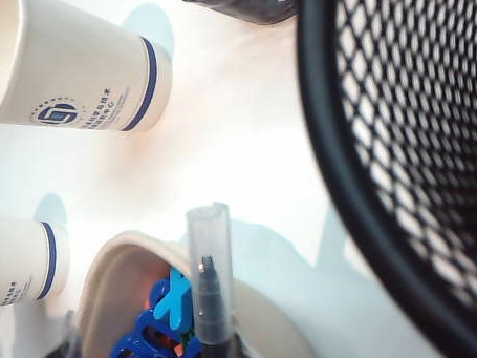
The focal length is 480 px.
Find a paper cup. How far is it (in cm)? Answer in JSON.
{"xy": [51, 65], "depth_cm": 21.3}
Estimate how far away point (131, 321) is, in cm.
21.5
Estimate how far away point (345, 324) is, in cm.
16.2
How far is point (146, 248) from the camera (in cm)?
17.3
